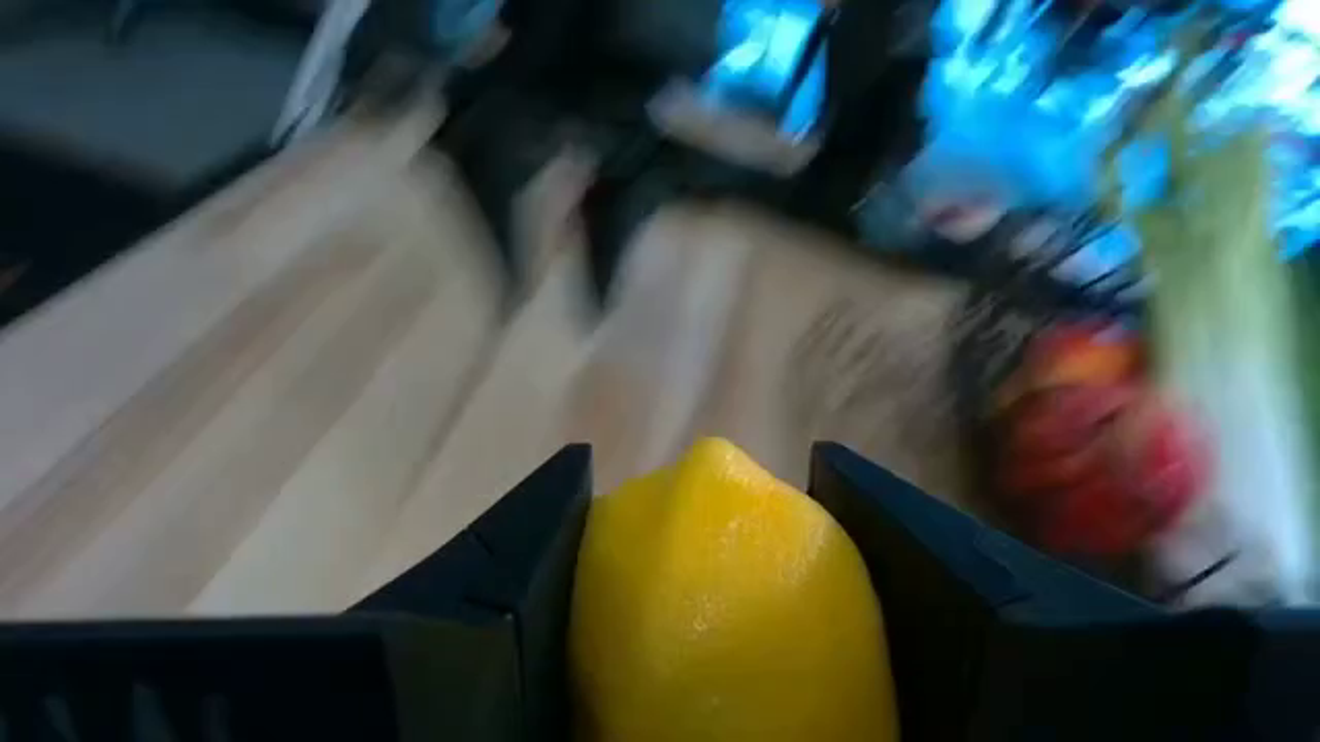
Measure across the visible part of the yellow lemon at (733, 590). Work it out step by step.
Real size ≈ 3.5 cm
Endpoints: (574, 590), (871, 590)
Apparent size = 871 − 574 = 297 px
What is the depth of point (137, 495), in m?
0.241
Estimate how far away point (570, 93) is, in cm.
26.0
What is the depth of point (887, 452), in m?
0.362
